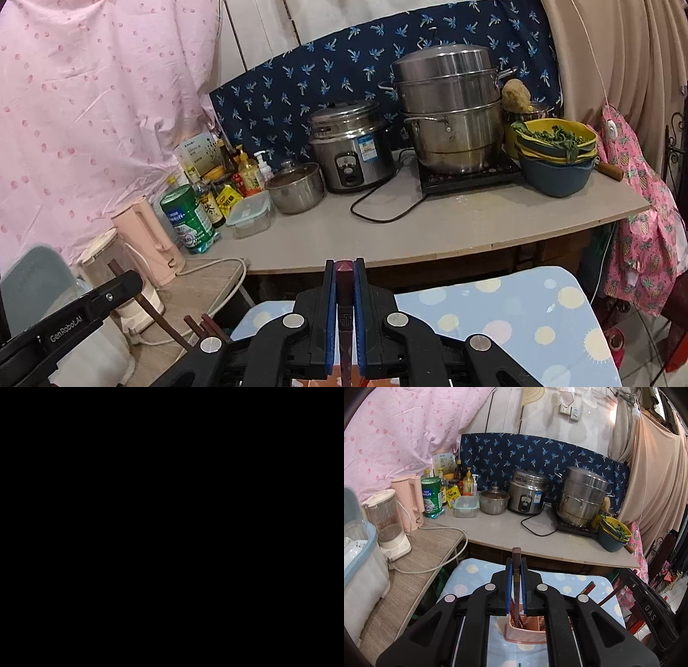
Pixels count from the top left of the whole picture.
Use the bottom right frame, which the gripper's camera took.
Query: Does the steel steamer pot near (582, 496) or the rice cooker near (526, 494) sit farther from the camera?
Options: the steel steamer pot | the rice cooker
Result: the rice cooker
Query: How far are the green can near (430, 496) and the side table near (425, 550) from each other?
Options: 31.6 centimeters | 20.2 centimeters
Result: 31.6 centimeters
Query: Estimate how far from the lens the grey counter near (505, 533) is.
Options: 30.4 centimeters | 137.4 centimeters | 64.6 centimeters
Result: 64.6 centimeters
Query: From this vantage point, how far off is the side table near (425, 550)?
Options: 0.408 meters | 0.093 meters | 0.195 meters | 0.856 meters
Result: 0.408 meters
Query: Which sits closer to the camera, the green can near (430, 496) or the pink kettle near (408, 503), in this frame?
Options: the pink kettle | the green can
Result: the pink kettle
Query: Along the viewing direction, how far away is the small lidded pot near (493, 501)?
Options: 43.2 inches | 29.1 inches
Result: 29.1 inches
